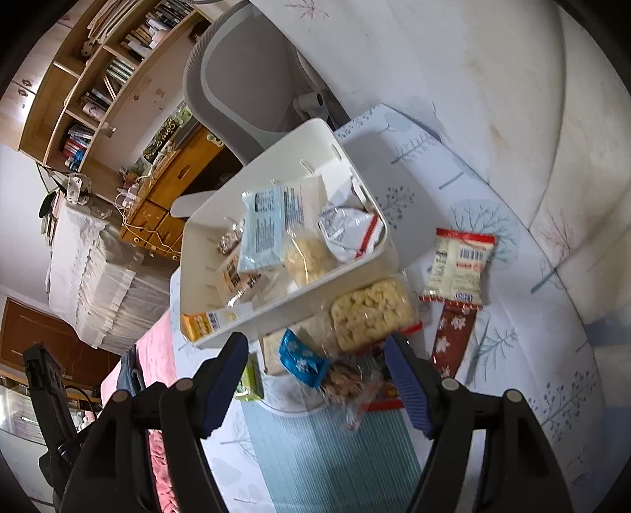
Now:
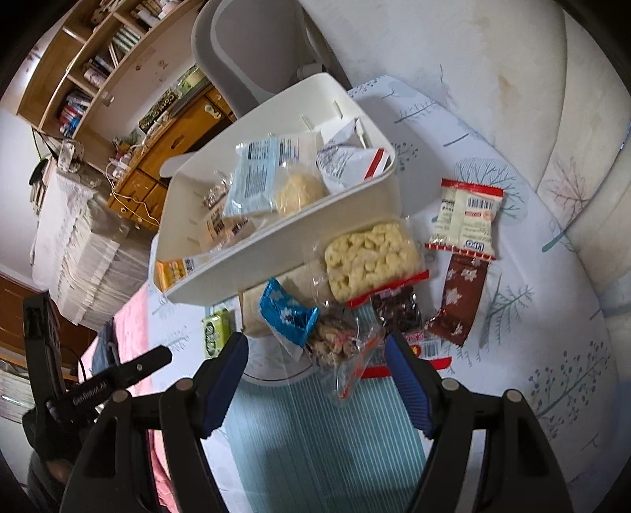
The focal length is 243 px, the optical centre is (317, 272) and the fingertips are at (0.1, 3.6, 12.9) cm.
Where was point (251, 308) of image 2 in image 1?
[271, 353]
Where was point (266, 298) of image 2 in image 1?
[283, 347]
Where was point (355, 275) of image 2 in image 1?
[358, 330]
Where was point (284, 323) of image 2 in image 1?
[301, 371]
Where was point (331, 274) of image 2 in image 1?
[338, 330]
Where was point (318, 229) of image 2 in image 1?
[325, 292]
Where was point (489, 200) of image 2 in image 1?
[480, 249]
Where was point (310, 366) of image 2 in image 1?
[324, 402]
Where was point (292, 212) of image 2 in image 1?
[300, 276]
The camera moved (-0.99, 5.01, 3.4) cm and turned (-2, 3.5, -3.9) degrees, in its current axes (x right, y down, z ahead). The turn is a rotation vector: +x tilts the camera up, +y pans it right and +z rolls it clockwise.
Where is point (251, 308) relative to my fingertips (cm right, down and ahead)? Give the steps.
In image 1: (271, 353)
Lens distortion: too large to triangulate
Estimated depth ≈ 27.3 cm
Right of the camera ≈ -7.7 cm
Down from the camera ≈ 4.2 cm
Offset = (right, down, depth) - fingertips = (-7.7, 4.2, 27.3) - (0.1, 3.6, 12.9) = (-7.8, 0.6, 14.4) cm
Would the fingertips close on that exact spot? no
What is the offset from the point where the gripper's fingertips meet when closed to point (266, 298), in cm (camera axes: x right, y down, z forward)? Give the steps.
In image 1: (283, 347)
Lens distortion: too large to triangulate
Estimated depth ≈ 23.3 cm
Right of the camera = (x - centre x) · depth / focal length = (266 - 317) · 23.3 / 243 = -4.9 cm
Down from the camera = (y - centre y) · depth / focal length = (298 - 272) · 23.3 / 243 = 2.5 cm
Offset = (right, down, depth) - fingertips = (-4.9, 2.5, 23.3) - (0.1, 3.6, 12.9) = (-5.0, -1.1, 10.4) cm
Would the fingertips close on that exact spot? no
